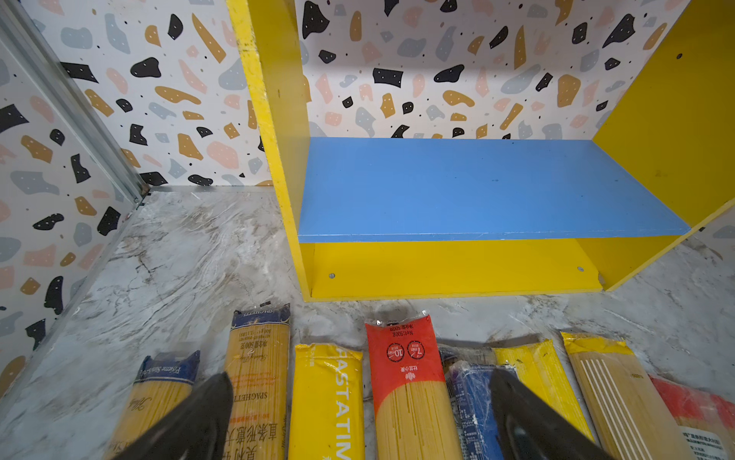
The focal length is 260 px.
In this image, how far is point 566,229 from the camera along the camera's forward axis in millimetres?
314

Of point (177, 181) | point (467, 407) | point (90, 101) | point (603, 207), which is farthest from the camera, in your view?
point (177, 181)

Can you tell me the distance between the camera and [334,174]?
35.9cm

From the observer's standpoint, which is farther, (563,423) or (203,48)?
(203,48)

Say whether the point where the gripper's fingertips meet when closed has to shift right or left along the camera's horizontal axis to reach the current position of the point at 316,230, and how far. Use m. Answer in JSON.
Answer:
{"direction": "left", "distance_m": 0.052}

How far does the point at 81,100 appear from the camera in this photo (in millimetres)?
428

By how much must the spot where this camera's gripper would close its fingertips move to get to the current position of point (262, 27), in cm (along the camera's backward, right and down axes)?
(-7.9, -6.7, -18.6)

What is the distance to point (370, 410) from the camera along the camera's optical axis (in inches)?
12.35

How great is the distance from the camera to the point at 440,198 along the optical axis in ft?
1.105

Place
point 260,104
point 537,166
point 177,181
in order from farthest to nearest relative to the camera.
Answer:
point 177,181 > point 537,166 > point 260,104

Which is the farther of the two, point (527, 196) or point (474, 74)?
point (474, 74)

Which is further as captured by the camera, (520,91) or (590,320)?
(520,91)

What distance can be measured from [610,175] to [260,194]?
1.997ft

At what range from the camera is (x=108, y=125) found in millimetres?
467

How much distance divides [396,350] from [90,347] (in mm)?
408

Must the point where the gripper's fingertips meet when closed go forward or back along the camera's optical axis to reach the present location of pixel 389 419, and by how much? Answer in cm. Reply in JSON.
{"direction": "forward", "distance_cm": 17.4}

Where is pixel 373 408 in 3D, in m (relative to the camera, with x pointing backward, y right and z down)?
(-0.315, 0.013, 0.190)

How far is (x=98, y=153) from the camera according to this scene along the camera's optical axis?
47.5 cm

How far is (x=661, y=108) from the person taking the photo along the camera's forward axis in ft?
1.151

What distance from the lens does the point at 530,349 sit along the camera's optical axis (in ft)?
1.119

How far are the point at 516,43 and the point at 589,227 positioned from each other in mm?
312

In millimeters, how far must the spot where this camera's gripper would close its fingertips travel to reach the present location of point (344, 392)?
236

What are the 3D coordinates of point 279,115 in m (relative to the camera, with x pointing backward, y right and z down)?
(-0.214, -0.070, -0.098)

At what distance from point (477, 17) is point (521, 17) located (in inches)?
2.84

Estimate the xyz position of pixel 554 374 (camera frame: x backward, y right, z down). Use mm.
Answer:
(-324, 242, 155)

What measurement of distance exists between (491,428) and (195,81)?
61.3 cm

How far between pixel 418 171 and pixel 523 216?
146mm
